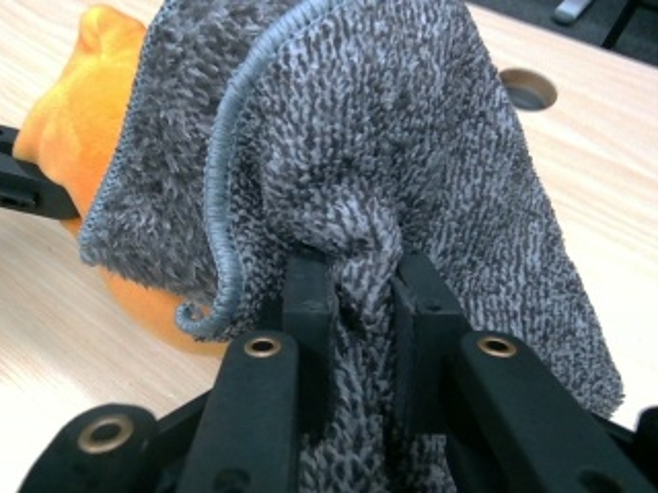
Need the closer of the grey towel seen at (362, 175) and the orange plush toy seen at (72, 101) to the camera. The grey towel.
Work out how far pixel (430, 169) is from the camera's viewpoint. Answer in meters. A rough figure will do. 0.10 m.
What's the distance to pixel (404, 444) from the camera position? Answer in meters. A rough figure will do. 0.08 m.
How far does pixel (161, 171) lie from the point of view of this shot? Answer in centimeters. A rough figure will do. 11 cm.
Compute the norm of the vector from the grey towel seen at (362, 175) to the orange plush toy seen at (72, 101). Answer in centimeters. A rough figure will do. 15 cm.
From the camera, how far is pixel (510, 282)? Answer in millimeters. 116 mm.
